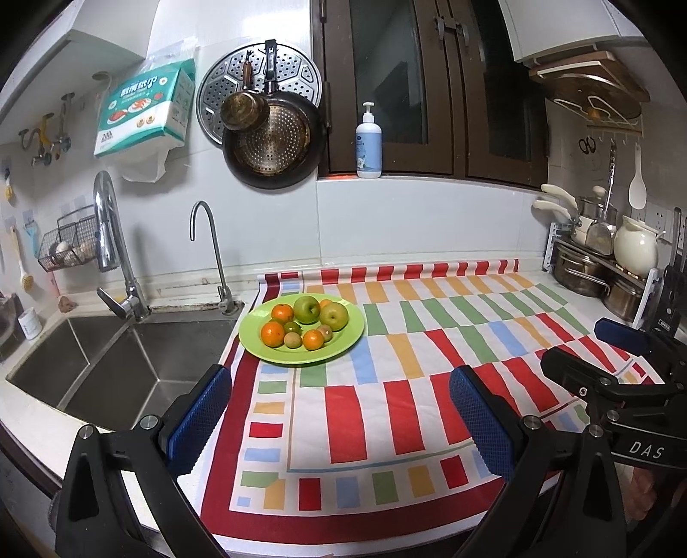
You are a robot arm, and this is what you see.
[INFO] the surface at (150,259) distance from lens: 592mm
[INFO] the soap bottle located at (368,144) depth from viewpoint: 534mm
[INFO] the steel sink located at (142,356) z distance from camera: 553mm
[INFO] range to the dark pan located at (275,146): 474mm
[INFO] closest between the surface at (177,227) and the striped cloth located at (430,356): the striped cloth located at (430,356)
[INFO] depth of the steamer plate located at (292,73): 431mm
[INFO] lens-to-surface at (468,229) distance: 637mm
